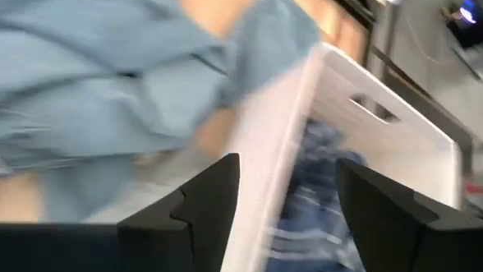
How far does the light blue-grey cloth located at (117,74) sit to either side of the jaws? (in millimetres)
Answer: Something like 154 millimetres left.
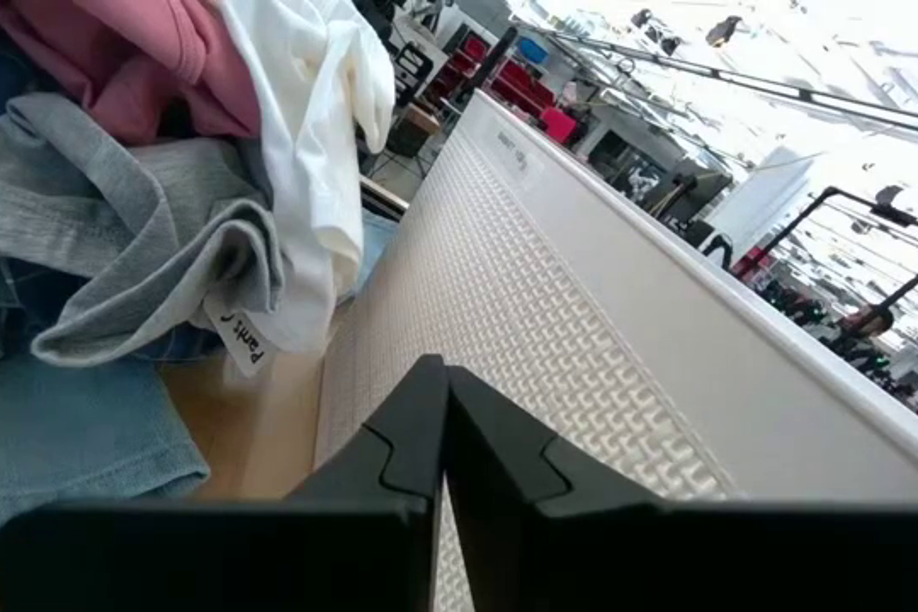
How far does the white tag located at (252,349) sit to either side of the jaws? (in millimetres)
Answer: Something like 64 millimetres left.
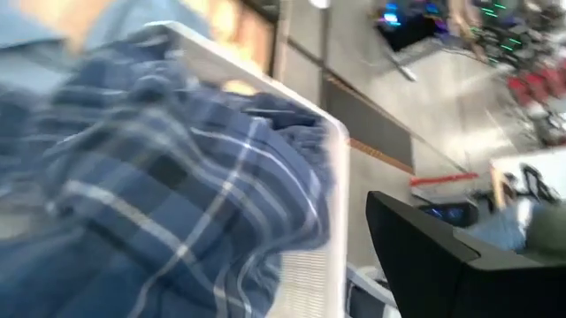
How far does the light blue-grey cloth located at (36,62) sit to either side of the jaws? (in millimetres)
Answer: Something like 266 millimetres left.
